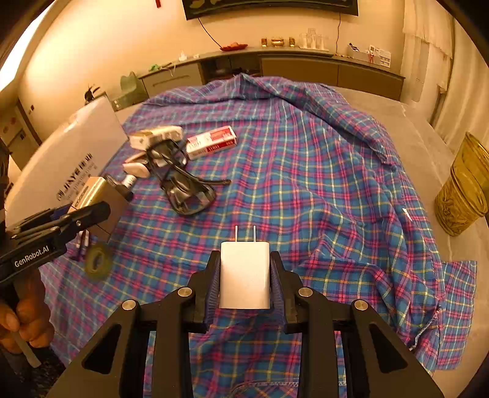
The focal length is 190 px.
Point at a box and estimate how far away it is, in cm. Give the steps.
Location: (216, 140)
Endpoints: (186, 150), (235, 134)
Apparent size = √((235 - 186)² + (150 - 134)²) = 52 px
Real size ≈ 7.0 cm
Depth = focal length · real size / apparent size = 190 · 7.0 / 52 = 25.6 cm
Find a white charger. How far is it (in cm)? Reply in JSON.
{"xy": [245, 261], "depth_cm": 10.7}
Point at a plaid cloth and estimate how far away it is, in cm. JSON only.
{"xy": [323, 185], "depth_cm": 19.4}
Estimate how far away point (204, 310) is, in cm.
6.7
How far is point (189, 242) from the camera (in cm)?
17.3
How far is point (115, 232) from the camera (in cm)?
19.3
